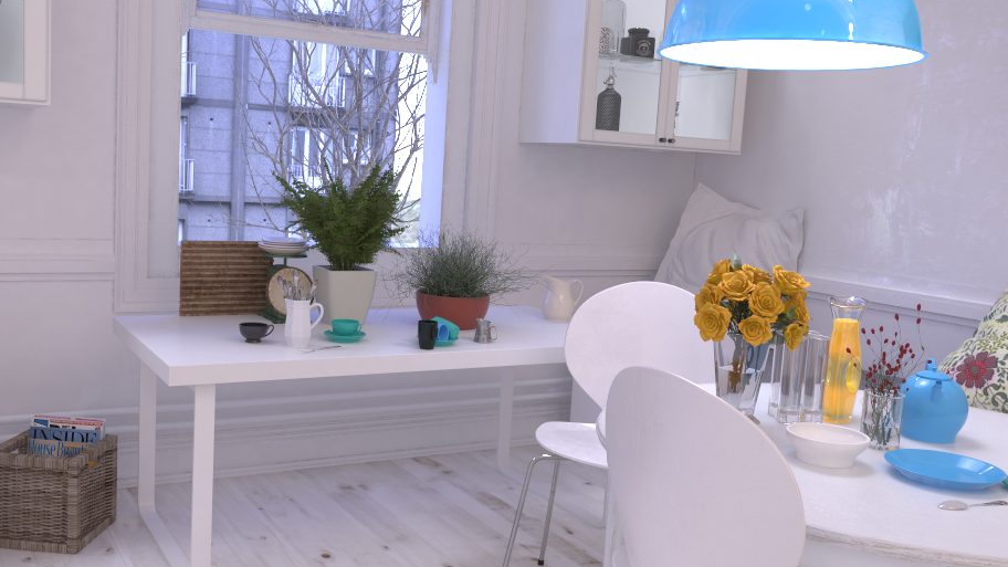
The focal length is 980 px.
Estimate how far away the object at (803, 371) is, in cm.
210.7
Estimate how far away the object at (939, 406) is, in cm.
202.6
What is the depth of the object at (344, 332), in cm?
279.7
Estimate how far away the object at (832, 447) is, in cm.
181.1
